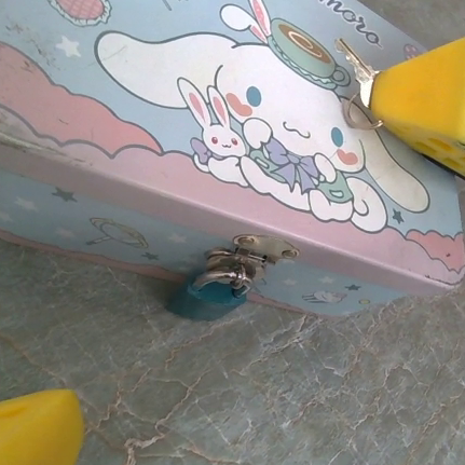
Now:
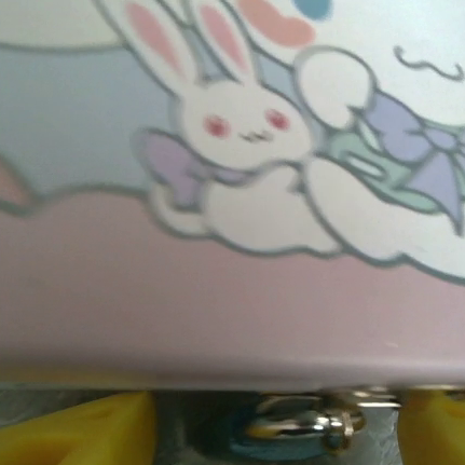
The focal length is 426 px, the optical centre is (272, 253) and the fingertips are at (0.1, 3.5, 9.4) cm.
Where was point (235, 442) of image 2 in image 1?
[192, 290]
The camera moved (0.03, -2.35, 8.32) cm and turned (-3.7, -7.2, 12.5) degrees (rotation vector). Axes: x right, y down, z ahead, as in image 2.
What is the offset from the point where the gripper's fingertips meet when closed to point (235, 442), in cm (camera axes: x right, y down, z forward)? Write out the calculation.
In image 1: (192, 290)
Lens distortion: small
With the camera's turn undone = (192, 290) rotated by (3.7, 7.2, -12.5) degrees = (253, 273)
Shift in y = 273 − 442 = -169 px
Pixels from centre = 273 − 253 = 20 px
Depth = (focal length × move down − pixels from centre × move ahead) ÷ shift = (426 × (-2.35) − 20 × 8.32) ÷ (-169) = (-1001.1 − 166.4) ÷ (-169) = -1167.5 ÷ (-169) = 6.9 cm
Right of the camera = (x − centre x) × depth ÷ focal length = (235 − 272) × 6.9 ÷ 426 = -0.6 cm
Down from the camera = (y − centre y) × depth ÷ focal length = (442 − 253) × 6.9 ÷ 426 = 3.1 cm
From the fingertips = (right, down, depth) − fingertips = (-0.6, 3.1, 6.9) − (0.1, 3.5, 9.4) = (-0.7, -0.4, -2.5) cm
Between the fingers? maybe
